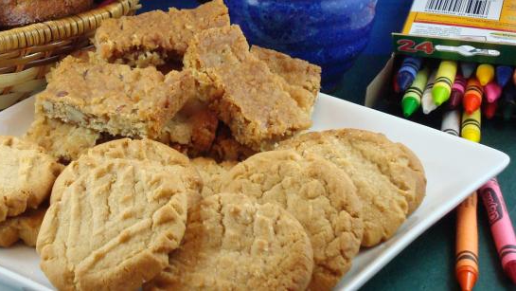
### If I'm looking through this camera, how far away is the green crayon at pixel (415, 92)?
562mm

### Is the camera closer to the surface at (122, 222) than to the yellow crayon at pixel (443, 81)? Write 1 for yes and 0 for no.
1

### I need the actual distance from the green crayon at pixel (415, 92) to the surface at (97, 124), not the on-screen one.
158mm

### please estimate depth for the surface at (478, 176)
490mm

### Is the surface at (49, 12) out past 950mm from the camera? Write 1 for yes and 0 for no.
0

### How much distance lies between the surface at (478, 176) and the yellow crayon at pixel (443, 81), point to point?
77mm

